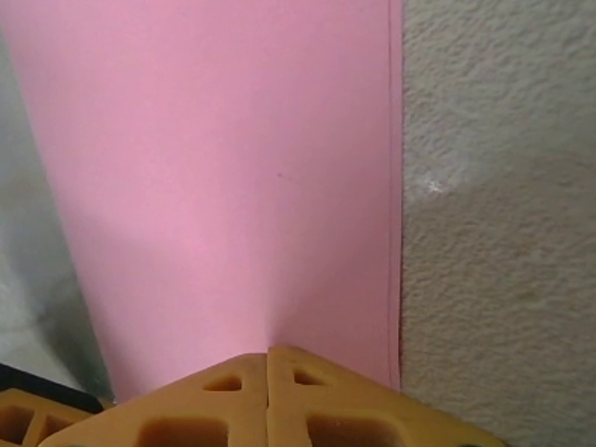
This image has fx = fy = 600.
**Question:** What is the depth value of the paper at (215,74)?
(A) 4.0 cm
(B) 14.7 cm
(C) 2.1 cm
(D) 7.7 cm
**Answer:** (D)

**Question:** left/right distance from the fingertips to the paper at (215,74)
Use cm.
**Answer:** Left 0.8 cm.

